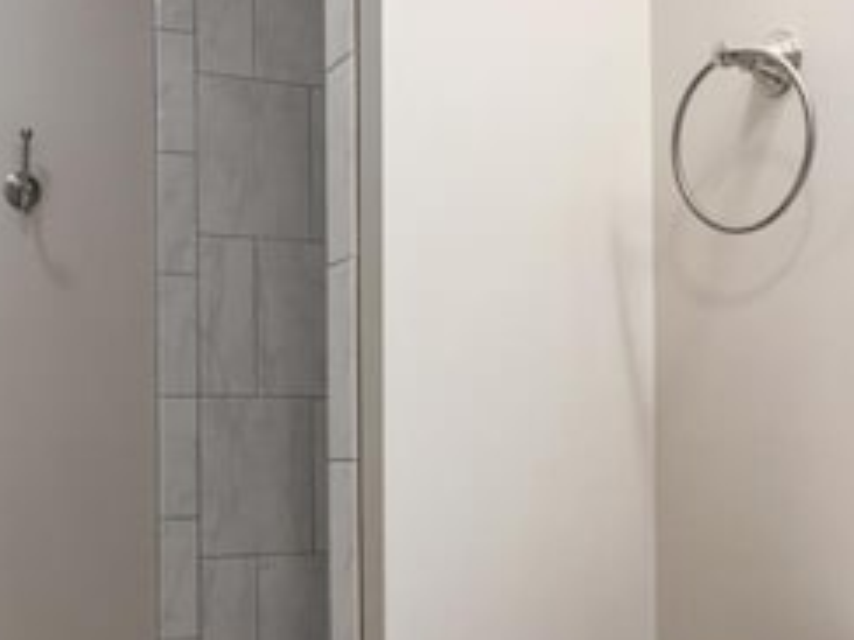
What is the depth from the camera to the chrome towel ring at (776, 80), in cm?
109.9
